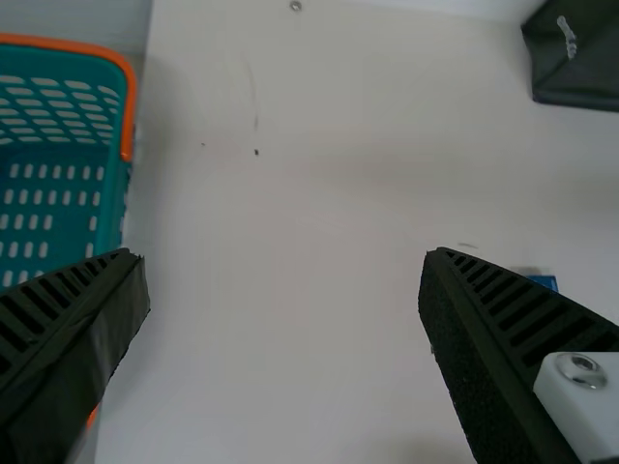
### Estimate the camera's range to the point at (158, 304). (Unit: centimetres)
~35.9 cm

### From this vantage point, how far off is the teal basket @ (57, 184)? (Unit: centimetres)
~51.2 cm

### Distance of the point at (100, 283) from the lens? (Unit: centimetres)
~9.3 cm

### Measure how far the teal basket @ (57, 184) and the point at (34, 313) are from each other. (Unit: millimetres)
~524 mm

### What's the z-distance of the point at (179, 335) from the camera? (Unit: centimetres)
~35.5 cm

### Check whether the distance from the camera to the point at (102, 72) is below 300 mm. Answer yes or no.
No

